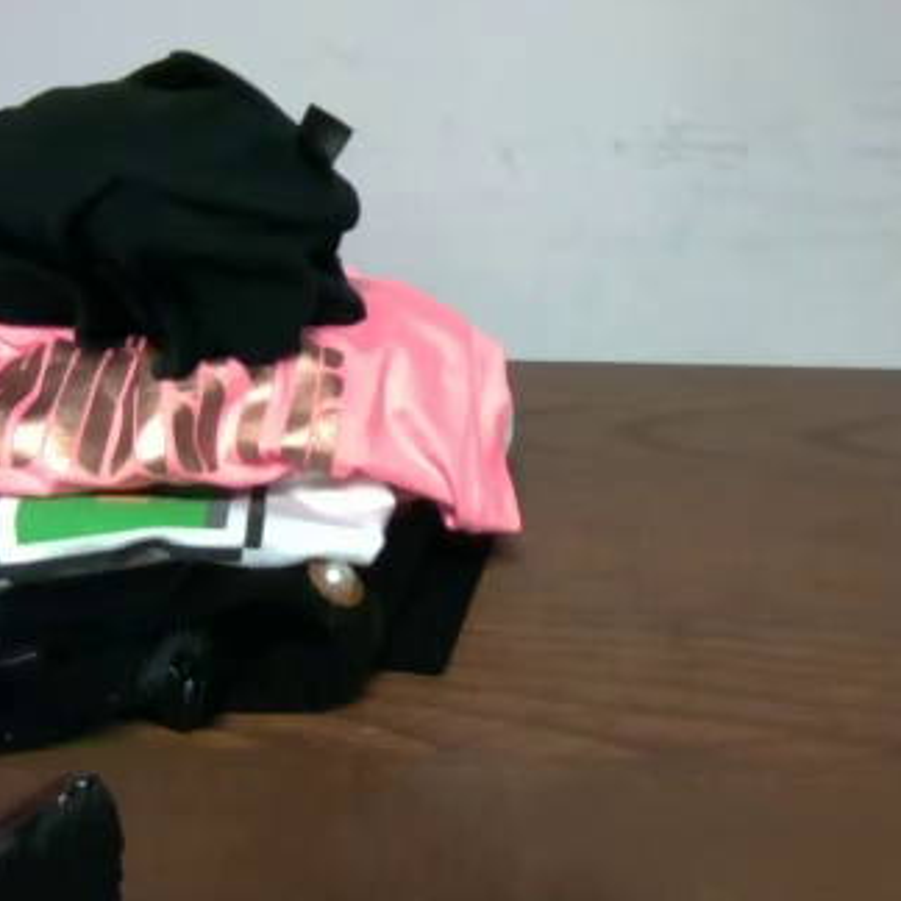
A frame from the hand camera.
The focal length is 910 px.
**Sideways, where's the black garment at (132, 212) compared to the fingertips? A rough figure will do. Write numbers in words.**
Left thirteen centimetres

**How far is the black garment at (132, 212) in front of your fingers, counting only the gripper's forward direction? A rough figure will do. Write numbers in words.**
Twenty-three centimetres

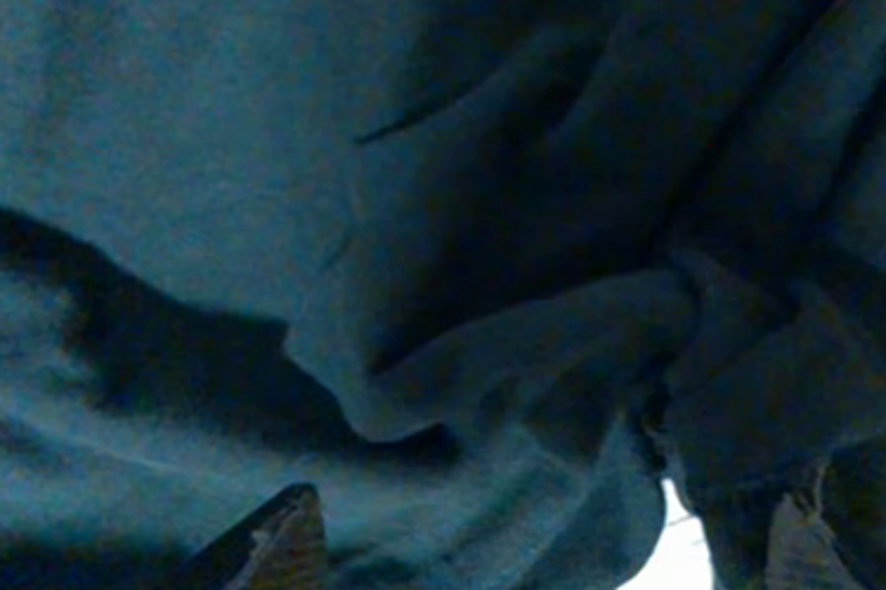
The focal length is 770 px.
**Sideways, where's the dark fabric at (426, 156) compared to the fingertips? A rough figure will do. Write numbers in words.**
Left two centimetres

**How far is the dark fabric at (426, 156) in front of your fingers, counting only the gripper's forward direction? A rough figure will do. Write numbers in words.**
Six centimetres

